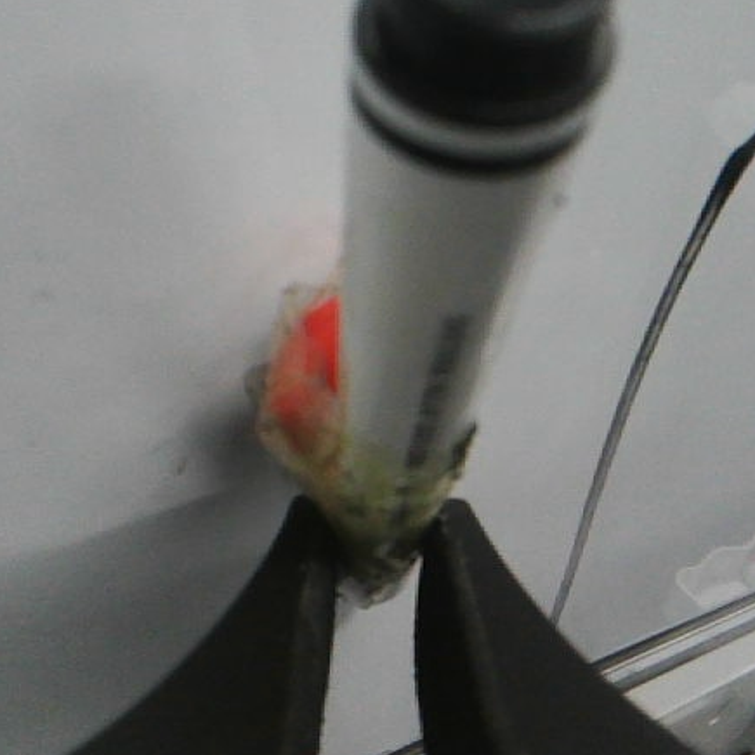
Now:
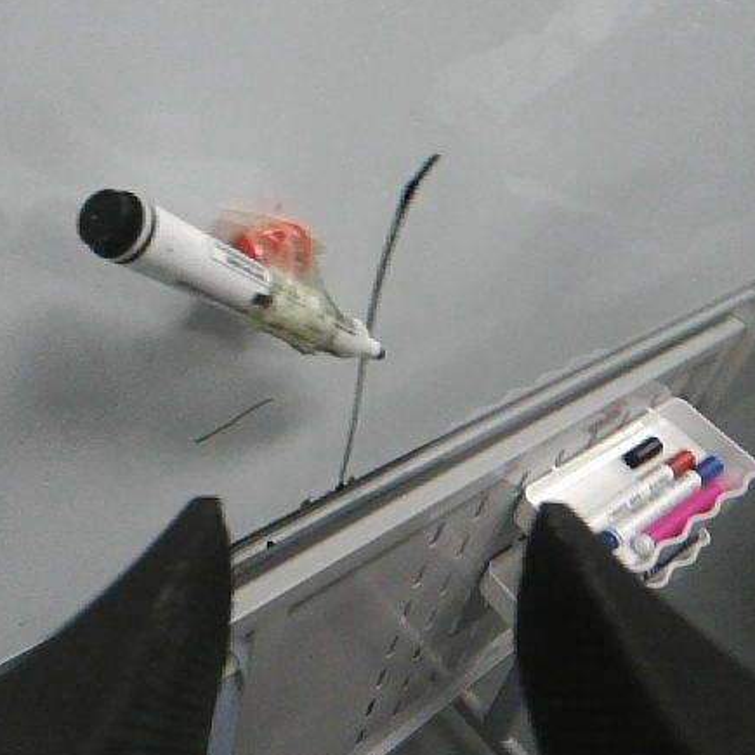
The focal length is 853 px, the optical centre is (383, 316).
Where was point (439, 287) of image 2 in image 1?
[745, 374]
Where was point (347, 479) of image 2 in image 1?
hidden
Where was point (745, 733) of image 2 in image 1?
on the gripper
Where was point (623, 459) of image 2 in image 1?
out of view
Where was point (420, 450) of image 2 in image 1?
[660, 635]
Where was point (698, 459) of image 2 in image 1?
out of view
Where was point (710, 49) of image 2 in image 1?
out of view
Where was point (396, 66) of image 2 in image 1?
out of view
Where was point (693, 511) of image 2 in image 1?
out of view
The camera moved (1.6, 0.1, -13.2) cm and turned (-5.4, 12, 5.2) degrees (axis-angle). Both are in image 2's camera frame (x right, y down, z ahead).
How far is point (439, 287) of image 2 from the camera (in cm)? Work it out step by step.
In image 1: (745, 374)
Lens distortion: small
Without the rotation = (745, 374) rotated by (5.4, -12, -5.2) degrees = (549, 269)
Disparity in x = 549 - 439 = 110 px
Pixels from centre = 549 - 383 = 166 px
Depth = (focal length * move right - pixels from centre * move ahead) / disparity = (853 * 1.6 - 166 * (-13.2)) / 110 = (1364.8 - (-2191.2)) / 110 = 3556 / 110 = 32.3 cm
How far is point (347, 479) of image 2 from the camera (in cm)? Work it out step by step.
In image 1: hidden, so can't triangulate
Estimated depth ≈ 37.8 cm
